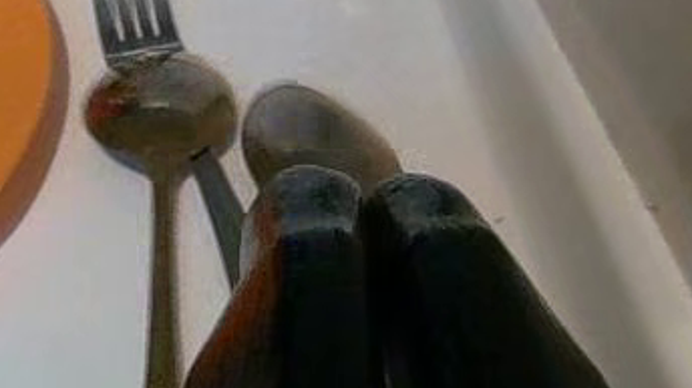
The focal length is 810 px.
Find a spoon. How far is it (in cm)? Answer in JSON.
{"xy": [310, 129], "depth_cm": 23.3}
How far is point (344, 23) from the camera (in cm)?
29.1
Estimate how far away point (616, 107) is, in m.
0.188
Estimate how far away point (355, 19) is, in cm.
29.4
